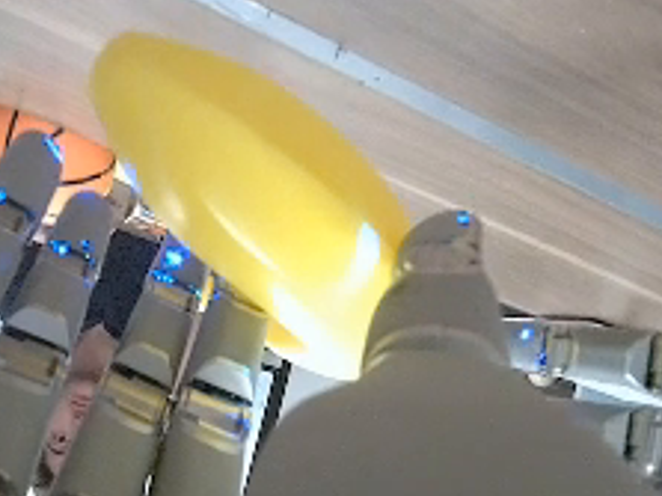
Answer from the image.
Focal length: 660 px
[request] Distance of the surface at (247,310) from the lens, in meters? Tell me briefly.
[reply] Seen from the camera, the surface at (247,310) lies at a depth of 0.146 meters.
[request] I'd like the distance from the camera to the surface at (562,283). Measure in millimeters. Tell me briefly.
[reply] The surface at (562,283) sits 556 millimeters from the camera.
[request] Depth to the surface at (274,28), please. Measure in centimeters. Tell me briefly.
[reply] Seen from the camera, the surface at (274,28) lies at a depth of 28.8 centimeters.
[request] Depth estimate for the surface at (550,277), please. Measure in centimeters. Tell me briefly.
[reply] In camera coordinates, the surface at (550,277) has a depth of 54.7 centimeters.
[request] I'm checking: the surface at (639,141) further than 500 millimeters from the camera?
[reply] No.
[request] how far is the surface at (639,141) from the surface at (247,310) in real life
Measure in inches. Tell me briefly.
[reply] Straight-line distance, the surface at (247,310) to the surface at (639,141): 8.9 inches.
